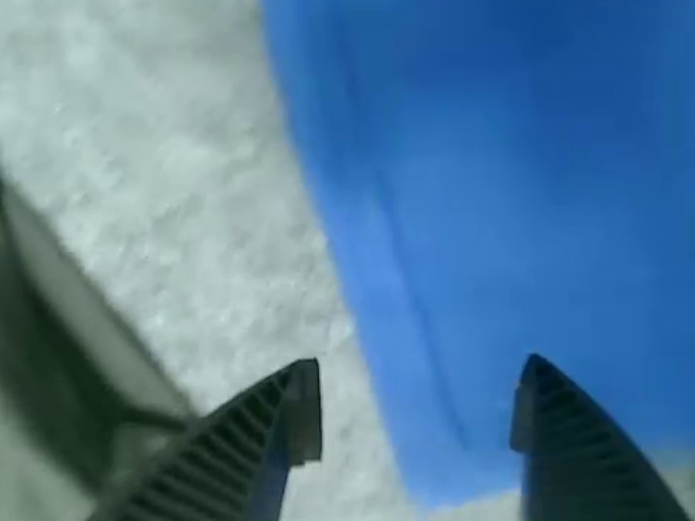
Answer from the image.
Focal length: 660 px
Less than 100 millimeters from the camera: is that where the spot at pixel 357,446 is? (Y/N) N
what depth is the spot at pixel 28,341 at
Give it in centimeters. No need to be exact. 16 centimeters
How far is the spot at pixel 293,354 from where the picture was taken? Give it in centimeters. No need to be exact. 18 centimeters
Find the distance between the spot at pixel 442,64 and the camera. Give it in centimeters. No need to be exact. 15 centimeters
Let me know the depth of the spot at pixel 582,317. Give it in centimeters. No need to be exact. 17 centimeters
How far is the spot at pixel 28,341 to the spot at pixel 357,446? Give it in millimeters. 92 millimeters
